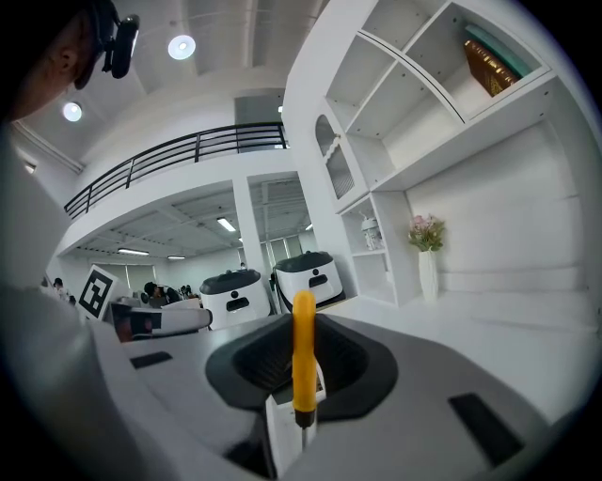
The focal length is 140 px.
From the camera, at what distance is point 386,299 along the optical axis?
613 millimetres

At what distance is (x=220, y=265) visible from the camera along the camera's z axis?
558.8 centimetres

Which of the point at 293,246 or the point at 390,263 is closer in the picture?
the point at 390,263

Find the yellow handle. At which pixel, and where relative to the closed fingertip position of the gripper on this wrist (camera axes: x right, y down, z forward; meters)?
[304, 357], offset (0.007, 0.039, -0.010)

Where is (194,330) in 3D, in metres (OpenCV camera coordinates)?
(-0.149, 0.118, 0.145)

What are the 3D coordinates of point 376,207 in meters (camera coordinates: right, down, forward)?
(0.300, -0.151, 0.540)

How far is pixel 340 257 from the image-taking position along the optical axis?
142.3 centimetres

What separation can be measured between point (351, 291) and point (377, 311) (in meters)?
0.847

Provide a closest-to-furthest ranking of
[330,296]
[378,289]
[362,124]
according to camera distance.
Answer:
[362,124], [378,289], [330,296]

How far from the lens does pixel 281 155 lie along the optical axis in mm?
2073

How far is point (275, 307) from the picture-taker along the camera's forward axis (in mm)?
1244

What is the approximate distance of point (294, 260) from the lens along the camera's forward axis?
119.0 cm

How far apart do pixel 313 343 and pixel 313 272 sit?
1056mm

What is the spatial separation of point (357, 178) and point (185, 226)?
4.121m

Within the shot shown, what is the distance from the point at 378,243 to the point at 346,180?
13.70 inches

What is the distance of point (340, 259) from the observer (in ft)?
4.698

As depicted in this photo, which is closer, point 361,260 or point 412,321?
point 412,321

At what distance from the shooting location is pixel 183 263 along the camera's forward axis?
507.4cm
